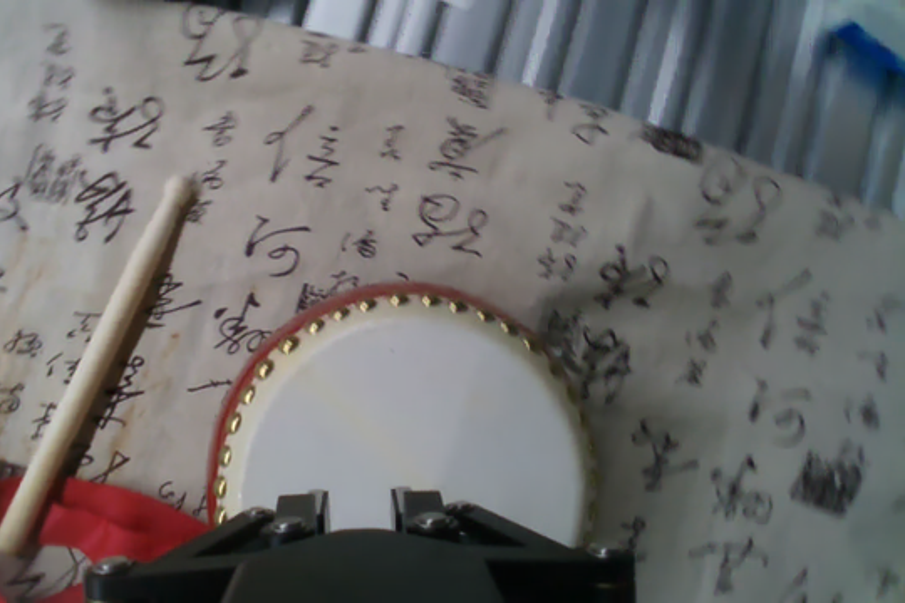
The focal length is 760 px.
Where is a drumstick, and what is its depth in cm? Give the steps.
Location: (180, 191)
Edges: (2, 552), (186, 180)
Size in the image = sqrt((186 - 2)^2 + (552 - 180)^2) = 415 px
Actual size ≈ 22.5 cm
Depth = focal length * actual size / size in the image = 760 * 22.5 / 415 = 41.2 cm
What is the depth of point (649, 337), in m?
0.436
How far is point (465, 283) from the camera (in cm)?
43.0
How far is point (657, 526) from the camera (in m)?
0.431
